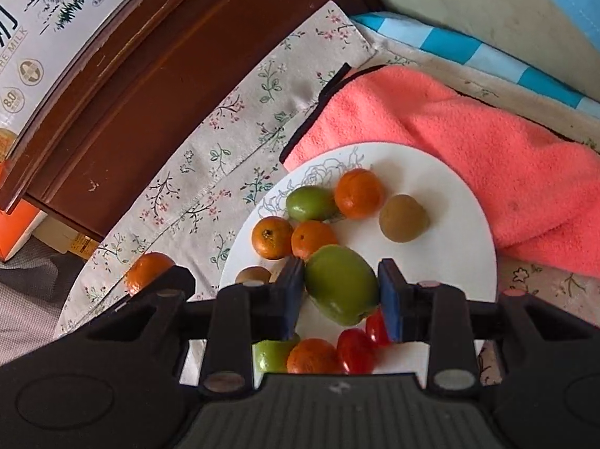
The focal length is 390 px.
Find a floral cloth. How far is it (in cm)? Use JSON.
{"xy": [205, 214], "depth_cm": 36.8}
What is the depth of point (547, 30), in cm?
22.5
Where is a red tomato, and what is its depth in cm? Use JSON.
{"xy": [354, 346], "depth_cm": 19.9}
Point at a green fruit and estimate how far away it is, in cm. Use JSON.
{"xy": [339, 280], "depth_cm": 12.8}
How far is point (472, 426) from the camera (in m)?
0.045
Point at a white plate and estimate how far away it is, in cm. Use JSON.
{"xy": [456, 254], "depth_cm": 20.5}
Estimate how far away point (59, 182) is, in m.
0.356
